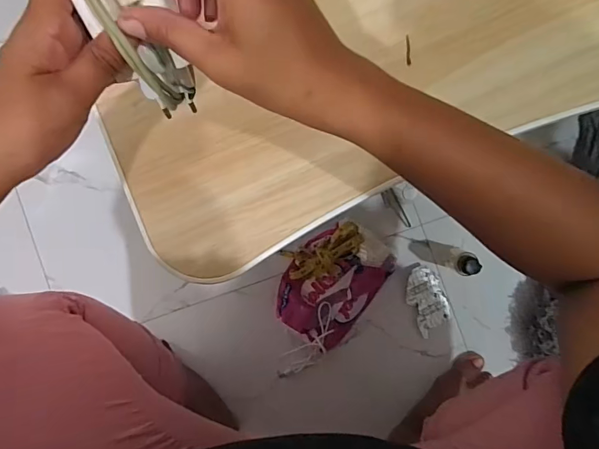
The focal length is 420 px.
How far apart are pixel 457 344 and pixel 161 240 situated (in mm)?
450

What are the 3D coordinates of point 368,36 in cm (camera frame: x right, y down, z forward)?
(6.3, -17.1, 38.2)

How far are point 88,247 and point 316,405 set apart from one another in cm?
52.5

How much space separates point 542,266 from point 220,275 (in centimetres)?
26.7

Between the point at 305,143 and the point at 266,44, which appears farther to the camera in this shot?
the point at 305,143

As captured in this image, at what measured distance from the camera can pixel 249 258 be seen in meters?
0.396

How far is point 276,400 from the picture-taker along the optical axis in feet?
2.161

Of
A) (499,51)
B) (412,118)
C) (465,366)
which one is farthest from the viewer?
(465,366)

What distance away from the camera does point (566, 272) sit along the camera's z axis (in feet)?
0.895

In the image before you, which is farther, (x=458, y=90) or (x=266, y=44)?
(x=458, y=90)

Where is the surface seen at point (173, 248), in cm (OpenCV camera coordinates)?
(-12.1, 2.3, 40.3)

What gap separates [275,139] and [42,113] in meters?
0.205

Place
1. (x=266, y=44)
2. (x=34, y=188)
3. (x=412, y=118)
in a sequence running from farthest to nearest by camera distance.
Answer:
(x=34, y=188)
(x=412, y=118)
(x=266, y=44)

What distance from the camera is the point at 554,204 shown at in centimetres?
26.4

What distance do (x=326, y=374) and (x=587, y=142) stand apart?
48.2cm

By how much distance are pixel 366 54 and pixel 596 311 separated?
0.272m

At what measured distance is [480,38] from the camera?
0.368 m

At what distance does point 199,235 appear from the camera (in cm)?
40.1

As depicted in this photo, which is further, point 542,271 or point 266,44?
point 542,271

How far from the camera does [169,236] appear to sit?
1.325 ft

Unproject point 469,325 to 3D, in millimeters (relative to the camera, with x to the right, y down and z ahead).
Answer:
(249, 148, 614)

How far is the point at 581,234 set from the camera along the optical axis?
264 mm

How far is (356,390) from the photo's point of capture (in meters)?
0.627
